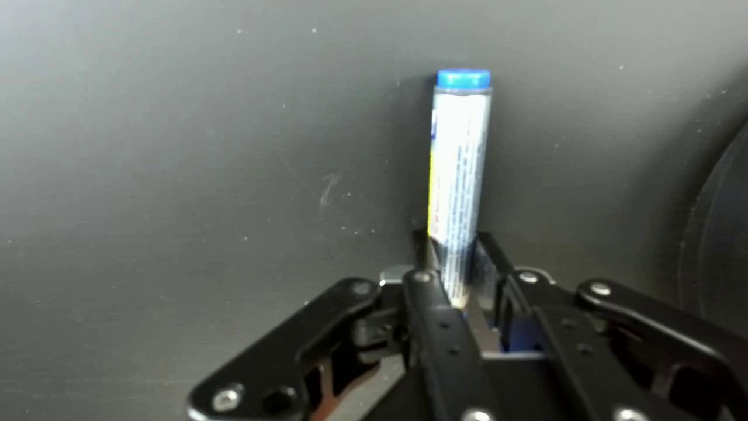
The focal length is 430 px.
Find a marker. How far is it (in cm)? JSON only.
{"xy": [463, 89], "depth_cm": 14.0}
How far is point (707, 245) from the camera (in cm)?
17.9
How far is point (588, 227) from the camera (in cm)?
18.8
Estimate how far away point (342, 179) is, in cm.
17.3
